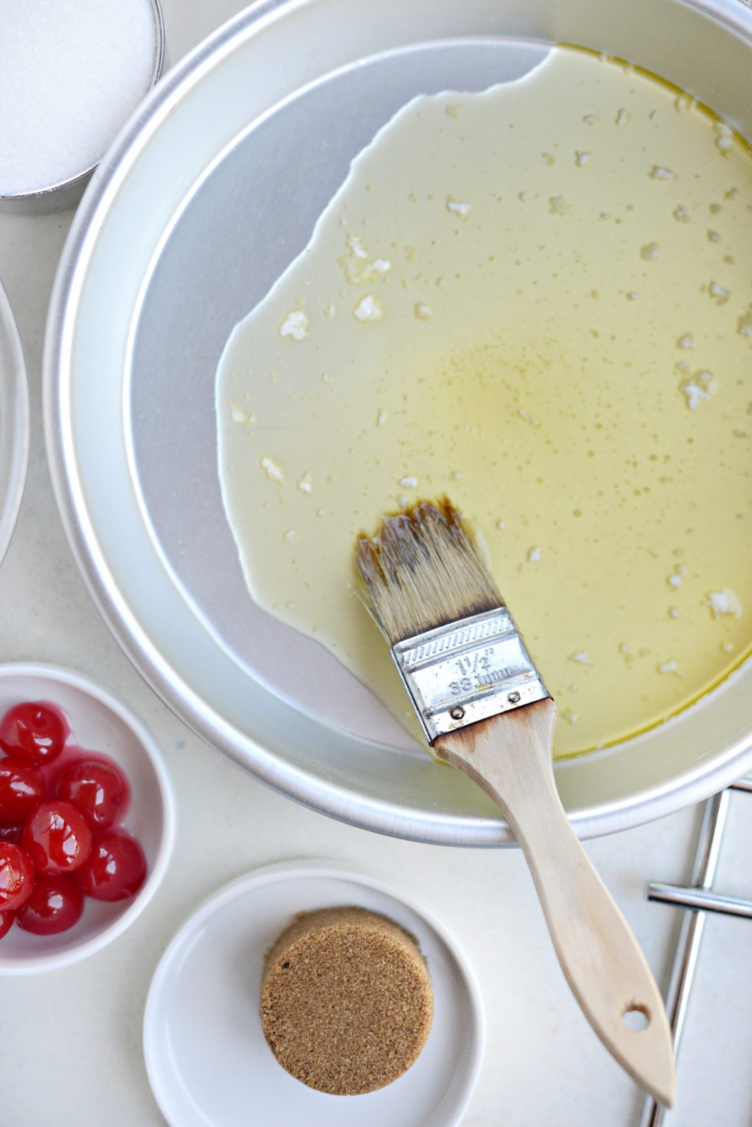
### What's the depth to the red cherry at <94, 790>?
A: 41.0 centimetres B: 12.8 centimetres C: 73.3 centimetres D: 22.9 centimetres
A

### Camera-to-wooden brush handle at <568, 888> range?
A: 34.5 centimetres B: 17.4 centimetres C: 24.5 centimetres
A

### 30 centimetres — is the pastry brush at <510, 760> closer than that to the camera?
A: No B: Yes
A

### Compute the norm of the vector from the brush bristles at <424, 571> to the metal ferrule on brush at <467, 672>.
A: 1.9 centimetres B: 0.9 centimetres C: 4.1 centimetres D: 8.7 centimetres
C

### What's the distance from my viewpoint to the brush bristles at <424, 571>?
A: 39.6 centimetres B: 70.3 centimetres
A

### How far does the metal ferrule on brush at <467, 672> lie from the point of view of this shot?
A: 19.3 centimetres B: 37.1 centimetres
B

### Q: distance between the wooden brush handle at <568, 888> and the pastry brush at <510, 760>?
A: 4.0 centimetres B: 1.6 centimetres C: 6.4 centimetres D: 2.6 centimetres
A

